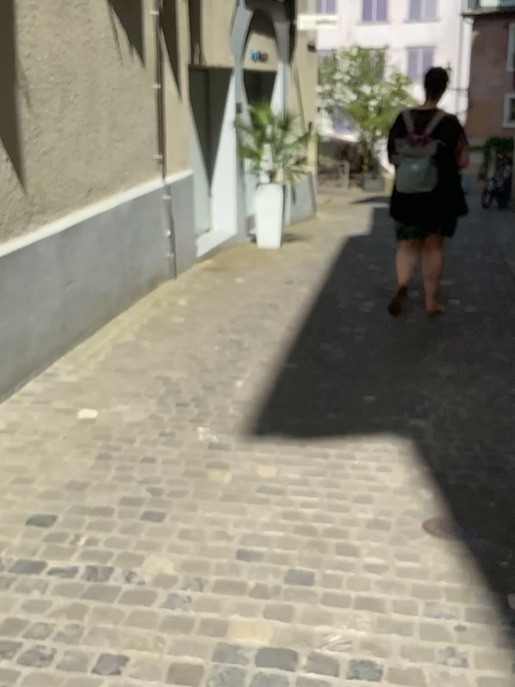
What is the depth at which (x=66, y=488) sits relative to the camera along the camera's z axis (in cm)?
319

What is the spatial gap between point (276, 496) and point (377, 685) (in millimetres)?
1109

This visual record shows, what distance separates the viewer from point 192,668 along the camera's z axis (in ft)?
7.15

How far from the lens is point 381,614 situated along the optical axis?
2435 mm

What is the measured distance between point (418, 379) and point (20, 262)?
2088 millimetres

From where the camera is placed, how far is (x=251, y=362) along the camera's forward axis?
4.91 m

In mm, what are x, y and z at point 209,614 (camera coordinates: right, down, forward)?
(-129, 728, 2419)

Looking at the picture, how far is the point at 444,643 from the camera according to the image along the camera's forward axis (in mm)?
2297

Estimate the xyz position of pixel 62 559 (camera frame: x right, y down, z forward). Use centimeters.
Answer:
(-58, 64, 268)

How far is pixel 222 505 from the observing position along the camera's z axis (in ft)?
10.2

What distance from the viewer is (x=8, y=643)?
7.43ft

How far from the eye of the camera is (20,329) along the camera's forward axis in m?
4.44

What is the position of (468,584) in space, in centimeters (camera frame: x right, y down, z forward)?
(61, 70, 260)

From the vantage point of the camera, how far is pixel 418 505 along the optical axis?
3.14m
